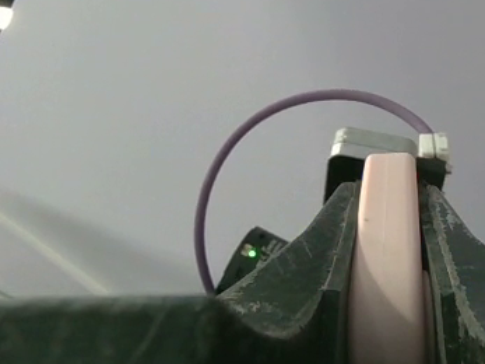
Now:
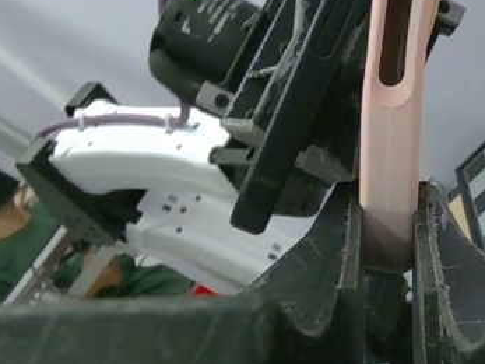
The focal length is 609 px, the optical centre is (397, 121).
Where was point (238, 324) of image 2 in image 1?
on the gripper
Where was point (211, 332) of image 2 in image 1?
on the gripper
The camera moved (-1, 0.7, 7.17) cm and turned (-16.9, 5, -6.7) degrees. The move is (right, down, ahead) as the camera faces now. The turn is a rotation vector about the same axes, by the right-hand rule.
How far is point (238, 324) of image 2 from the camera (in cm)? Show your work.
Match in image 1: it moves with the camera, so can't triangulate
Depth ~ 3.4 cm
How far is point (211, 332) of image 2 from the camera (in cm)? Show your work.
Match in image 1: it moves with the camera, so can't triangulate
Depth ~ 3.4 cm
